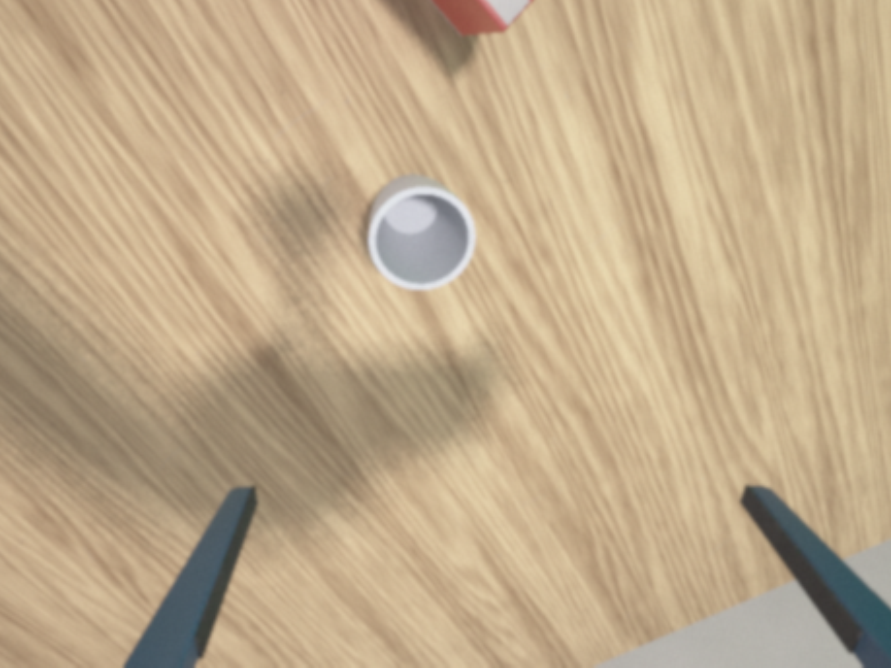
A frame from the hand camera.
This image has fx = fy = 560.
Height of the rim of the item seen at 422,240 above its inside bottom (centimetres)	6.1
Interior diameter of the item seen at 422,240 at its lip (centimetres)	4.5
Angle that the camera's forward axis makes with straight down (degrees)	29
